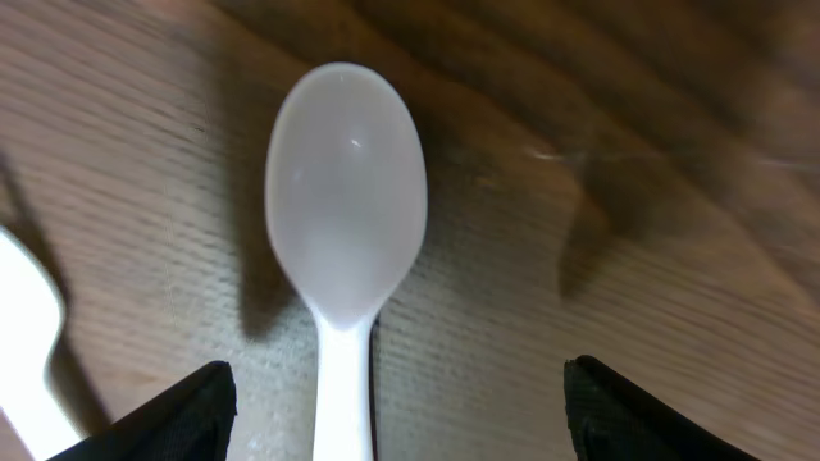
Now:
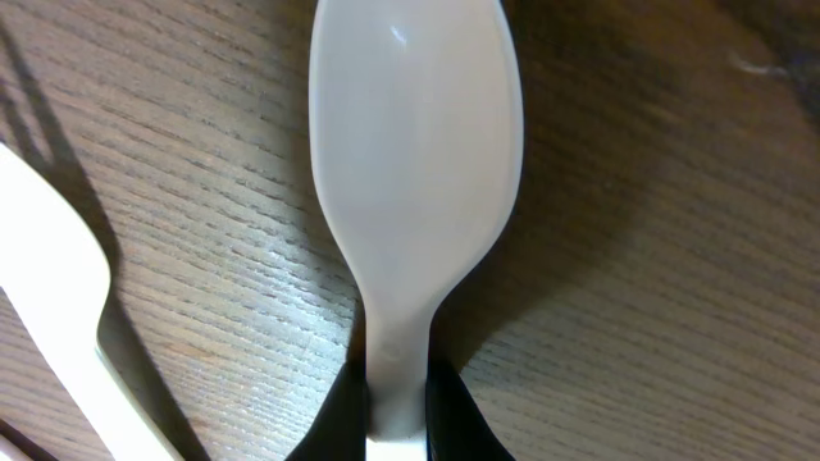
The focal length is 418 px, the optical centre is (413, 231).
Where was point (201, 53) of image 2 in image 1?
[151, 140]
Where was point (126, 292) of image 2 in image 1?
[75, 329]
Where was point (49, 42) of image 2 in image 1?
[23, 131]
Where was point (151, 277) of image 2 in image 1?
[100, 314]
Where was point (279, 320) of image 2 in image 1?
[214, 346]
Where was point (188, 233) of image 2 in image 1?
[135, 276]
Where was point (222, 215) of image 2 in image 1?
[165, 260]
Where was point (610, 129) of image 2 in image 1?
[455, 193]
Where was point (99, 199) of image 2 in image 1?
[56, 250]
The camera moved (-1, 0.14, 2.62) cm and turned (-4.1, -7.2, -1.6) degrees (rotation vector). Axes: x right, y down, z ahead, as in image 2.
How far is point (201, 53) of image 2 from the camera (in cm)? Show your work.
Match in image 1: (151, 140)
Lens distortion: small
Without the rotation = (151, 140) rotated by (4.1, 7.2, 1.6) degrees = (218, 109)
Shift in y = 109 - 53 = 56 px
Pixels from centre = 109 - 231 = -122 px
Depth = (focal length * move down - pixels from centre * move ahead) / shift = (418 * 0.14 - (-122) * 2.62) / 56 = (58.52 - (-319.64)) / 56 = 378.16 / 56 = 6.8 cm
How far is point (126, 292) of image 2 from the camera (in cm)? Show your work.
Match in image 1: (75, 329)
Lens distortion: small
Without the rotation = (75, 329) rotated by (4.1, 7.2, 1.6) degrees = (156, 283)
Shift in x = 156 - 126 = 30 px
Pixels from centre = 156 - 413 = -257 px
Depth = (focal length * move right - pixels from centre * move ahead) / shift = (418 * (-1) - (-257) * 2.62) / 30 = (-418 - (-673.34)) / 30 = 255.34 / 30 = 8.5 cm
